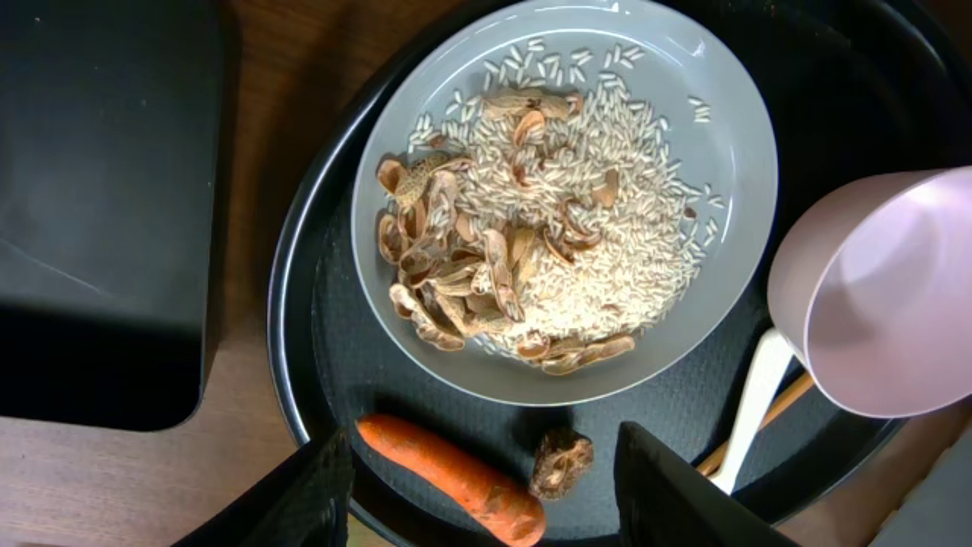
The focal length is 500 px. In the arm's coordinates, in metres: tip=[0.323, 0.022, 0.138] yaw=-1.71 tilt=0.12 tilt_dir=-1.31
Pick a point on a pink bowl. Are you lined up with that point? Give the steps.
Pink bowl: at (872, 263)
Where the gripper would land: (453, 232)
Error right in the picture ≈ 0.220 m
Error up in the picture ≈ -0.027 m
Picture right, in the arm's axes = (cos(yaw), sin(yaw)) = (cos(-1.71), sin(-1.71)) = (-0.139, -0.990)
Picture up, in the arm's axes = (-sin(yaw), cos(yaw)) = (0.990, -0.139)
Move = error right * picture right + error up * picture up = 0.220 * (-0.139, -0.990) + (-0.027) * (0.990, -0.139) = (-0.057, -0.214) m
Goal = tip + move = (0.323, 0.022) + (-0.057, -0.214) = (0.266, -0.192) m
Length of the move = sqrt((-0.057)^2 + (-0.214)^2) = 0.221 m
Lined up (within 0.02 m)? 0.221 >= 0.02, so no
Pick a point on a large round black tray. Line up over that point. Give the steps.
Large round black tray: at (858, 73)
Where the gripper would land: (453, 232)
Error right in the picture ≈ 0.183 m
Error up in the picture ≈ 0.065 m
Picture right, in the arm's axes = (cos(yaw), sin(yaw)) = (cos(-1.71), sin(-1.71)) = (-0.139, -0.990)
Picture up, in the arm's axes = (-sin(yaw), cos(yaw)) = (0.990, -0.139)
Move = error right * picture right + error up * picture up = 0.183 * (-0.139, -0.990) + 0.065 * (0.990, -0.139) = (0.039, -0.190) m
Goal = tip + move = (0.323, 0.022) + (0.039, -0.190) = (0.362, -0.168) m
Length of the move = sqrt(0.039^2 + (-0.190)^2) = 0.194 m
Lined up already (within 0.02 m)? 0.194 >= 0.02, so no
